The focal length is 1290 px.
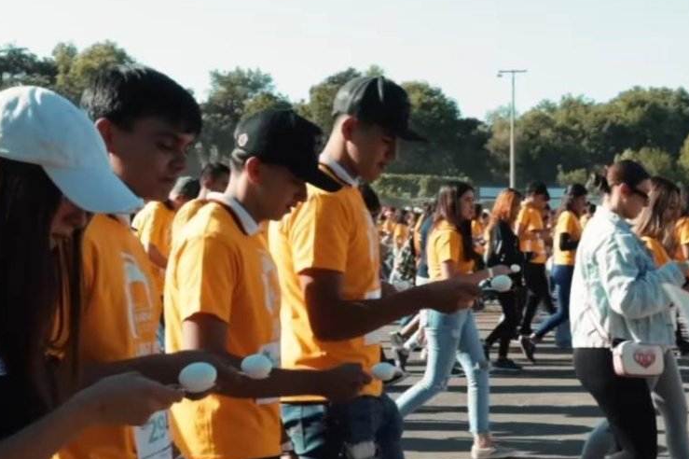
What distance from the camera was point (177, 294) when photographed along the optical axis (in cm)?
364

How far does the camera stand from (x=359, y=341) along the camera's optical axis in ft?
14.3

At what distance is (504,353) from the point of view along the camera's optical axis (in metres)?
13.4

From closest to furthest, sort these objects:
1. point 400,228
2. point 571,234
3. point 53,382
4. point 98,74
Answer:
point 53,382 → point 98,74 → point 571,234 → point 400,228

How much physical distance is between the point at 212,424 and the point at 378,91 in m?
1.43

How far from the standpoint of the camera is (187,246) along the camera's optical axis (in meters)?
3.61

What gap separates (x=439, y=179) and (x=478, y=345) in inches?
2056

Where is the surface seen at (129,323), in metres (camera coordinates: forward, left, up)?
(3.09, 0.51, -0.22)

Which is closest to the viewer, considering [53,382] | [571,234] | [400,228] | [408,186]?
[53,382]

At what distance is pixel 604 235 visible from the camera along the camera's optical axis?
232 inches

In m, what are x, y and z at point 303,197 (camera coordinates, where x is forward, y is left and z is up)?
(3.95, 0.12, 0.10)

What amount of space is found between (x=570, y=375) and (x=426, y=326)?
5.50 meters

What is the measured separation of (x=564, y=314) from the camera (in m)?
14.7

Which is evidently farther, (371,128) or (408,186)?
(408,186)

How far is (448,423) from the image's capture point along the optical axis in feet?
33.4

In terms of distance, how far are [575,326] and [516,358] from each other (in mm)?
8683

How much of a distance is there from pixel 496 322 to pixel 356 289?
613 inches

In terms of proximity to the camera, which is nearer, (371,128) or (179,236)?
(179,236)

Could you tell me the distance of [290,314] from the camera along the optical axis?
437 cm

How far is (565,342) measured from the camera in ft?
51.2

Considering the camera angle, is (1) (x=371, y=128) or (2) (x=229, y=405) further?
(1) (x=371, y=128)

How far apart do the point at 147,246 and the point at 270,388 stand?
13.9 feet

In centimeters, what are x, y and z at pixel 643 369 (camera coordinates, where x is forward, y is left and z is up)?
(575, -134, -63)
